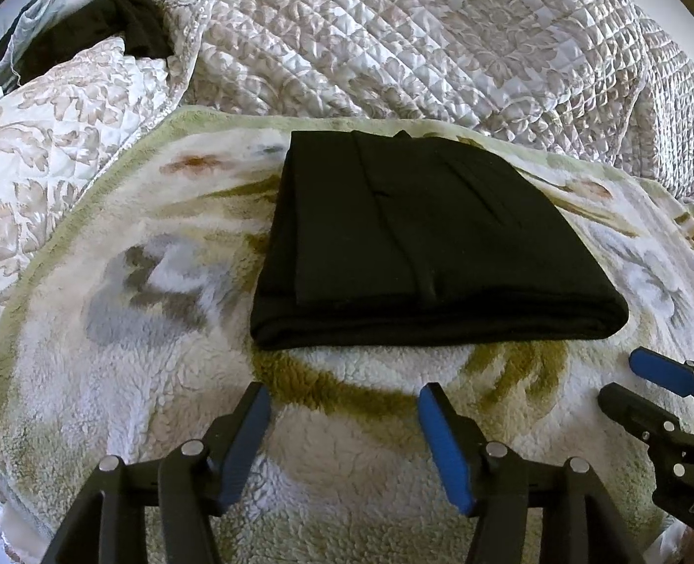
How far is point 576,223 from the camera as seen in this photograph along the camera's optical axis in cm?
23.4

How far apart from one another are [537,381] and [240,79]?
48.8 cm

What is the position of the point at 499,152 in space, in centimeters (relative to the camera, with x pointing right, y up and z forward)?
(19.9, 17.4, 33.8)

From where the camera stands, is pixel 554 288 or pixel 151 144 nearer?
pixel 554 288

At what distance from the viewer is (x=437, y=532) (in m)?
0.077

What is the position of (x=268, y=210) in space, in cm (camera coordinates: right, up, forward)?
(-5.5, 5.2, 20.9)

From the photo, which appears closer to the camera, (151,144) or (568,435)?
(568,435)

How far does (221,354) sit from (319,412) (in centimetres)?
5.1

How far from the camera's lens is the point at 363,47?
1.126 feet

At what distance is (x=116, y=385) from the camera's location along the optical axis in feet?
0.338

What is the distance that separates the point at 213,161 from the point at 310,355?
227 millimetres

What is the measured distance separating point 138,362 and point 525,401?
17.7cm

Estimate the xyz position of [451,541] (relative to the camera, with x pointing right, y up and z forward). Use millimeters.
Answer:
(38, -91, 74)

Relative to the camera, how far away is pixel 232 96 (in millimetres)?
376

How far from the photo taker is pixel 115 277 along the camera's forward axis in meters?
0.149

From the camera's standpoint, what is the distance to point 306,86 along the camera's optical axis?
1.225 ft

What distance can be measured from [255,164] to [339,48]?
0.823ft

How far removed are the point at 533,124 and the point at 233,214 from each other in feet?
1.612

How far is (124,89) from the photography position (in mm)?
241

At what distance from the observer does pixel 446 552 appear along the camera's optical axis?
71 mm

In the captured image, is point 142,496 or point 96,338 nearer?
point 142,496

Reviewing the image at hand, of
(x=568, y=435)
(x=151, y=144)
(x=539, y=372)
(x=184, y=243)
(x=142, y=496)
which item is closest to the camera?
(x=142, y=496)

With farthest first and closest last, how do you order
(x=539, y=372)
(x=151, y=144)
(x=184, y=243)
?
(x=151, y=144) > (x=184, y=243) > (x=539, y=372)
